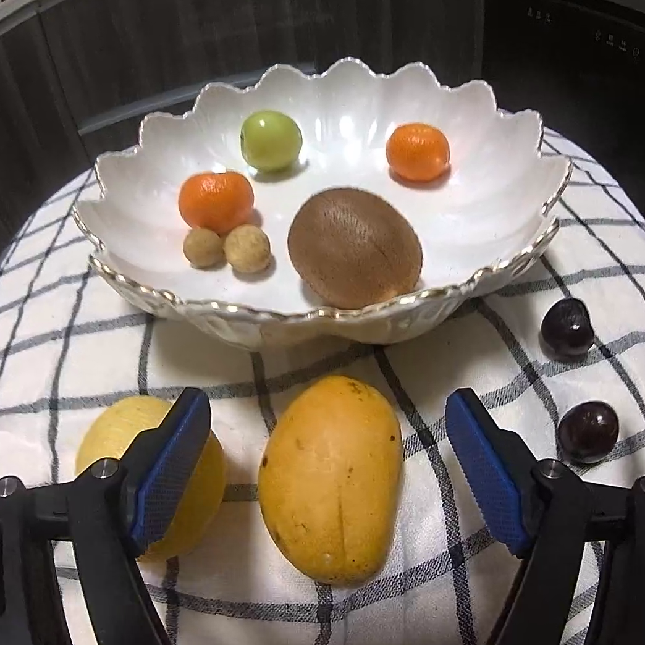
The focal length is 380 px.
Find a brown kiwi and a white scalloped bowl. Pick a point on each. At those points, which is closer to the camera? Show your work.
Brown kiwi: at (350, 245), depth ≈ 15.8 cm
White scalloped bowl: at (484, 223), depth ≈ 21.0 cm
Compare the depths: 15.8 < 21.0
Closer: brown kiwi
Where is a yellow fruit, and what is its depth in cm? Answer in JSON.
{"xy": [117, 427], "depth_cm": 10.6}
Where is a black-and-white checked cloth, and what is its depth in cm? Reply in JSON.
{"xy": [59, 346], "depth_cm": 19.3}
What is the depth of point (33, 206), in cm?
80.9
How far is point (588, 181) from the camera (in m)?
0.268
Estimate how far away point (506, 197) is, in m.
0.205
